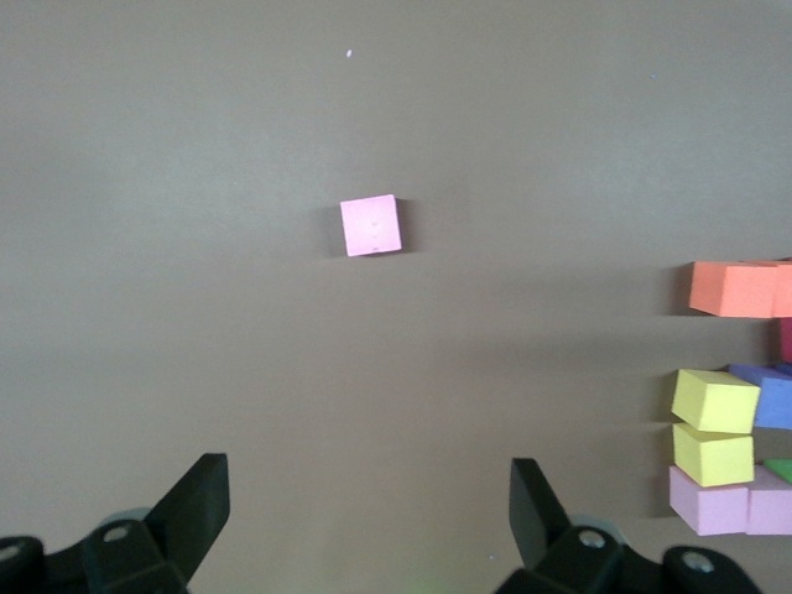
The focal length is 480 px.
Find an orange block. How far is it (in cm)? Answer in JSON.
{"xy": [730, 290], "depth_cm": 53.8}
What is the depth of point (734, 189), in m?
0.58
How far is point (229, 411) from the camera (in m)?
0.64
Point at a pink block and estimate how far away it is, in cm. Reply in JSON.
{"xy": [369, 219], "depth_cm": 53.8}
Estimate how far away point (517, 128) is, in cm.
57.5
